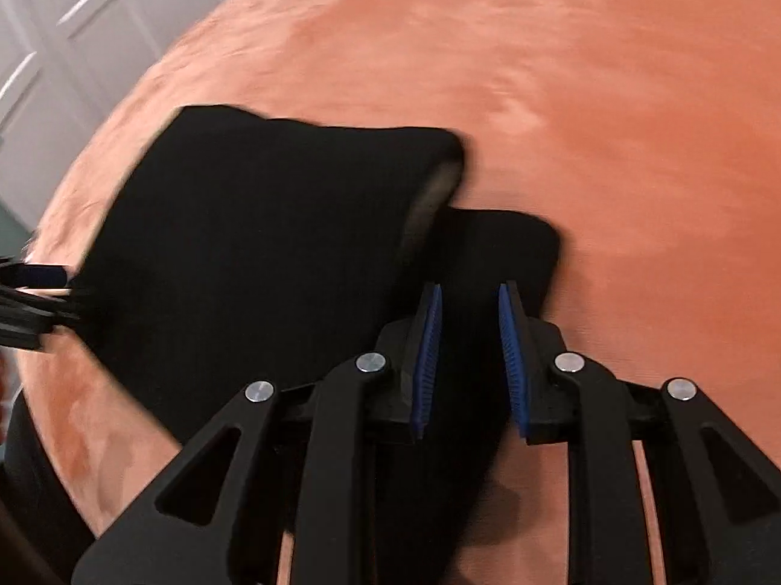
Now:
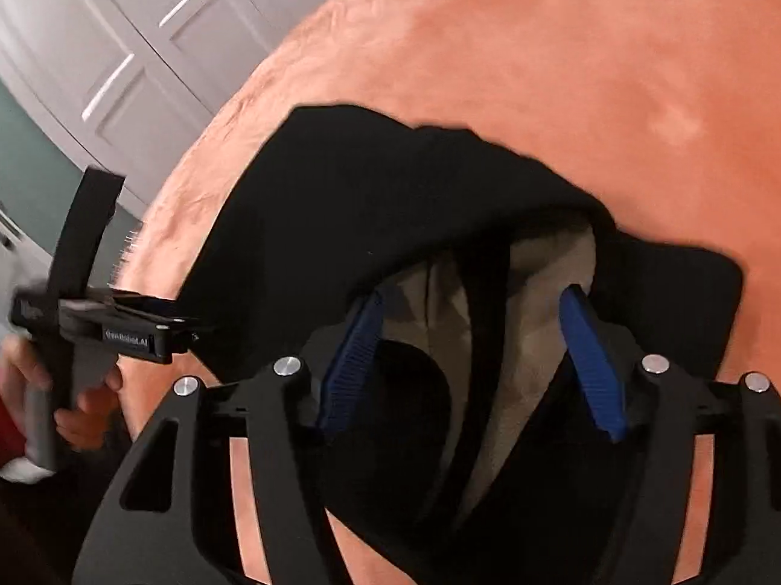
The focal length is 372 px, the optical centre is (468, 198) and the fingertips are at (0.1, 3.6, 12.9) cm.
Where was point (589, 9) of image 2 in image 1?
[454, 20]
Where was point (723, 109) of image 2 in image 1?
[565, 107]
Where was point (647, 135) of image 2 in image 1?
[487, 132]
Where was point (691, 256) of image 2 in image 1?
[506, 220]
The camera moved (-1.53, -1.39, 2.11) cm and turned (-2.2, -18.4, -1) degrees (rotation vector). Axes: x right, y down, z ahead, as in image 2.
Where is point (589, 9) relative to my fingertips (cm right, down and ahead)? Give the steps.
Match in image 1: (454, 20)
Lens distortion: too large to triangulate
Depth by eye ≈ 27.8 cm
Right of the camera ≈ 10.4 cm
Down from the camera ≈ -16.3 cm
Offset = (right, down, depth) − fingertips = (10.4, -16.3, 27.8) − (0.1, 3.6, 12.9) = (10.3, -19.9, 14.9) cm
Between the fingers? no
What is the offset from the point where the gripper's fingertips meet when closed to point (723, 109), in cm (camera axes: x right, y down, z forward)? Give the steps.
Match in image 1: (565, 107)
Lens distortion: too large to triangulate
Depth by eye ≈ 16.7 cm
Right of the camera ≈ 14.3 cm
Down from the camera ≈ -5.0 cm
Offset = (right, down, depth) − fingertips = (14.3, -5.0, 16.7) − (0.1, 3.6, 12.9) = (14.2, -8.6, 3.8) cm
Between the fingers? no
